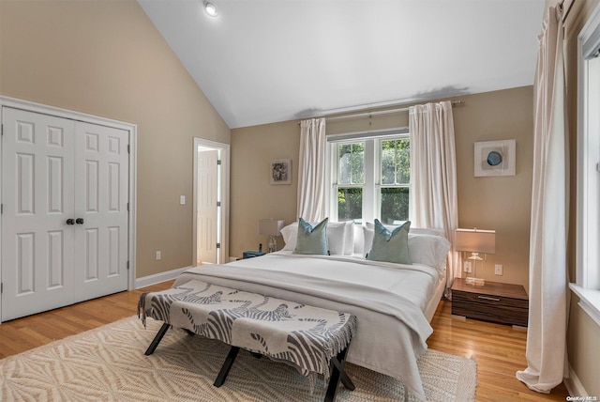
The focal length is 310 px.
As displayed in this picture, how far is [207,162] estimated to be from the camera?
5445mm

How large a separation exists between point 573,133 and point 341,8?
7.62 feet

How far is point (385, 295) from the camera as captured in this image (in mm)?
2012

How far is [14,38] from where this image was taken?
2.89 metres

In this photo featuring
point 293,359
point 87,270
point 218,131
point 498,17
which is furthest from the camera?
point 218,131

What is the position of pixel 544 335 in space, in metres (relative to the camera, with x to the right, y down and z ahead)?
(1.50, 0.82, 1.88)

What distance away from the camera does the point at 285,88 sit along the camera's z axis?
432 centimetres

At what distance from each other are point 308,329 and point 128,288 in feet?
10.4

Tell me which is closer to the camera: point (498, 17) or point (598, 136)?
point (598, 136)

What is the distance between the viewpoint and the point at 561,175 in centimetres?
187

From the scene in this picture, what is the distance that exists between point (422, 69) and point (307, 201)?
2201 mm

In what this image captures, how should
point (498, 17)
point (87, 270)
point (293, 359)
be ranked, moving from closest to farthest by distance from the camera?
point (293, 359), point (498, 17), point (87, 270)

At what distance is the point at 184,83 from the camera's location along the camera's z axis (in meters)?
4.54

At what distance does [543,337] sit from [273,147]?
4030mm

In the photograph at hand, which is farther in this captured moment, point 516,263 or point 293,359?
point 516,263

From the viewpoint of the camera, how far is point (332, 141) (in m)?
4.45

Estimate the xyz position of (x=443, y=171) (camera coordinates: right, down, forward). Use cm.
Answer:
(168, -34, 358)

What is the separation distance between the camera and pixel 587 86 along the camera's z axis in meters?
1.74

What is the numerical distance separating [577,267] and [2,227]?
451 cm

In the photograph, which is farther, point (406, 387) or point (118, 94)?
point (118, 94)

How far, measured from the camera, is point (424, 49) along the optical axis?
3.28 metres

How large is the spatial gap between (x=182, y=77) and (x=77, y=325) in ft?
11.2

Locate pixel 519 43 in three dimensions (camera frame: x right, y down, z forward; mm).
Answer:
(2145, -1532, 2998)
